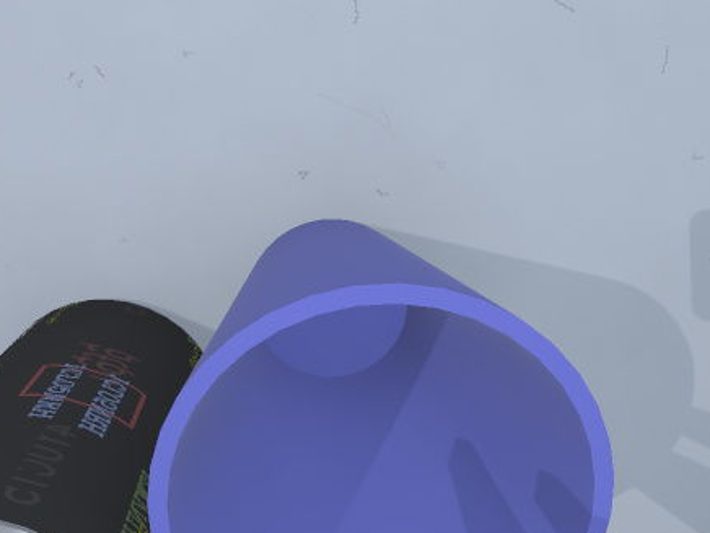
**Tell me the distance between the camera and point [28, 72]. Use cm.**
20.1

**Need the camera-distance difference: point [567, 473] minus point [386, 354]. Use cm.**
-9.9

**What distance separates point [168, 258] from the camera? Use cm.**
21.6

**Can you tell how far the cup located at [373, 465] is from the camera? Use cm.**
18.1

